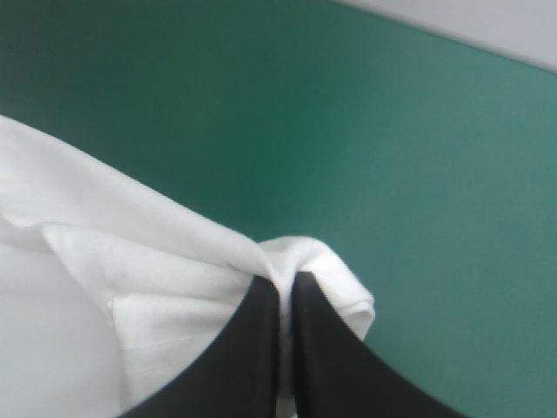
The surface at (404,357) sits 30.6 cm from the camera.
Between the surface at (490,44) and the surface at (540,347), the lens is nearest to the surface at (540,347).
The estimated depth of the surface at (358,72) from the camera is 36.6 cm.
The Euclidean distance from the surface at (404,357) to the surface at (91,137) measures 31.3 cm.
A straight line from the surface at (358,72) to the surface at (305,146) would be 7.9 cm long.
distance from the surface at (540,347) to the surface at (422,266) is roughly 9.1 cm
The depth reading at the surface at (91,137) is 38.4 cm.
